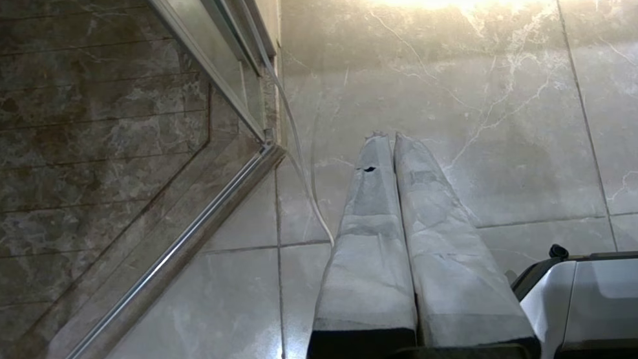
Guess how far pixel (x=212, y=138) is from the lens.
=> Approximately 79.0 centimeters
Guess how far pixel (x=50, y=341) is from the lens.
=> Approximately 72.8 centimeters
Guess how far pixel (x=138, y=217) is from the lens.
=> Approximately 75.7 centimeters
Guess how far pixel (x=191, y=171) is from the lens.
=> Approximately 77.3 centimeters
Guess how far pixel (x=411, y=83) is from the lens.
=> Approximately 79.2 centimeters
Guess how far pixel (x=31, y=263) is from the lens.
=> Approximately 76.0 centimeters
